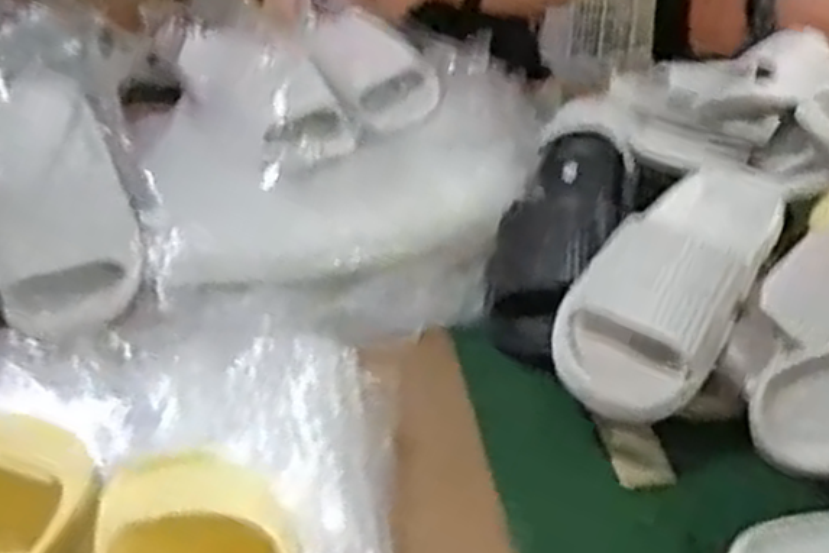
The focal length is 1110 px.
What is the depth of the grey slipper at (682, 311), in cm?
80.5
